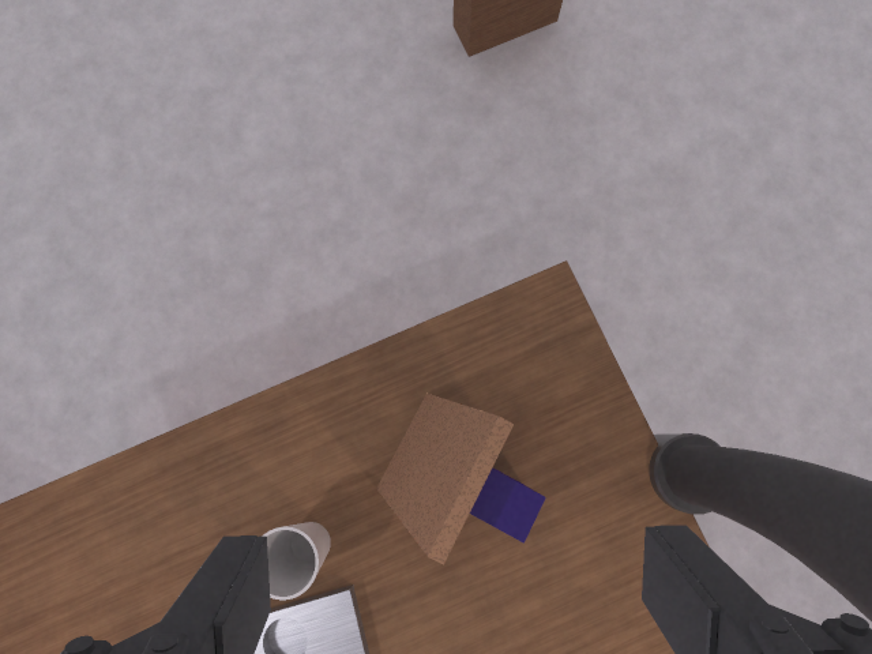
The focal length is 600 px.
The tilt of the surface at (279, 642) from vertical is 90°.
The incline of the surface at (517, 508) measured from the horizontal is 0°.
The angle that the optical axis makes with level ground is 79°.
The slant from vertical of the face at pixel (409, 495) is 19°.
